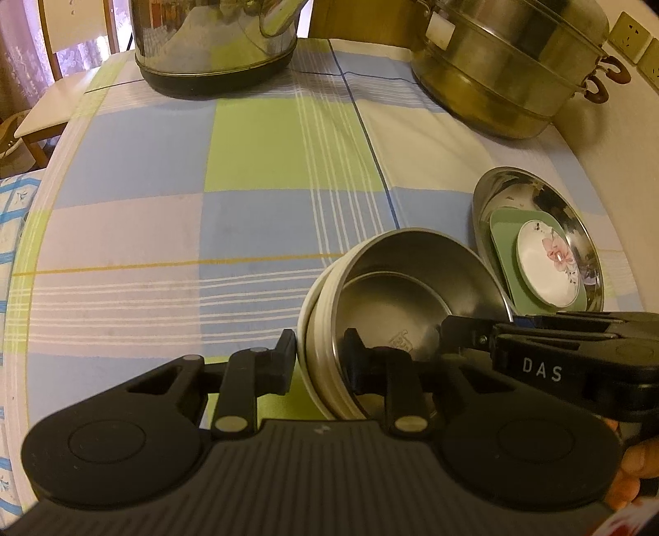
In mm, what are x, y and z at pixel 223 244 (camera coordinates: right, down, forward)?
(-84, -16, 245)

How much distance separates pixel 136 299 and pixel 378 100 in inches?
14.47

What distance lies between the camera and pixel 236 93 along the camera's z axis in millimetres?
331

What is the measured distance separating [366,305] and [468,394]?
0.13 metres

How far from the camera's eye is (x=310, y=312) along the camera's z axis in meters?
0.15

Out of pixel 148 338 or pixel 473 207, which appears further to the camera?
pixel 473 207

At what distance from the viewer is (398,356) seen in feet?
0.33

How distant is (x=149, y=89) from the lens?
0.32 meters

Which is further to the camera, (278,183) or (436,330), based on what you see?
(278,183)

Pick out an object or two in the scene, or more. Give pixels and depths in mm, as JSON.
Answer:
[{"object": "stacked bowls", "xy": [416, 289], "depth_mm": 200}, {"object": "checked tablecloth", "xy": [165, 231], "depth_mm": 239}]

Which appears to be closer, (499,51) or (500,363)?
(500,363)

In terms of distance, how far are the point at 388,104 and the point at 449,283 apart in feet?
0.95

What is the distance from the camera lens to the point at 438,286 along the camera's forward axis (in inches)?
7.72

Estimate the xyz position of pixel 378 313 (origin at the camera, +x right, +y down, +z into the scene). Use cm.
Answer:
(3.5, 3.3, 19.7)

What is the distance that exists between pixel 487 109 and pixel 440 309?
307 mm

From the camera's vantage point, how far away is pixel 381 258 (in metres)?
0.19

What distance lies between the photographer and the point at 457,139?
0.36 m

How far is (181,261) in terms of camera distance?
0.23 metres
